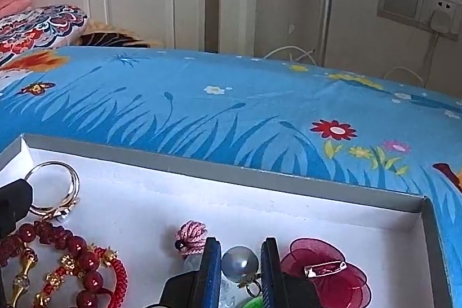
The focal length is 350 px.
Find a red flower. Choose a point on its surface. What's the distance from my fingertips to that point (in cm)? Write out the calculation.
Where the fingertips would meet: pixel (244, 261), depth: about 12.9 cm
Red flower: pixel (331, 130), depth: about 30.1 cm
Ahead = object depth - fingertip depth = 30.1 - 12.9 = 17.2 cm
Right of the fingertips: about 7.8 cm
Down from the fingertips: about -6.8 cm
Straight-line distance = sqrt(ahead^2 + right^2 + down^2) = sqrt(17.2^2 + 7.8^2 + (-6.8)^2) = 20.1 cm
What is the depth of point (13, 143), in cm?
22.0
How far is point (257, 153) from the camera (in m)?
0.270
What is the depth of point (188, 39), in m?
0.797
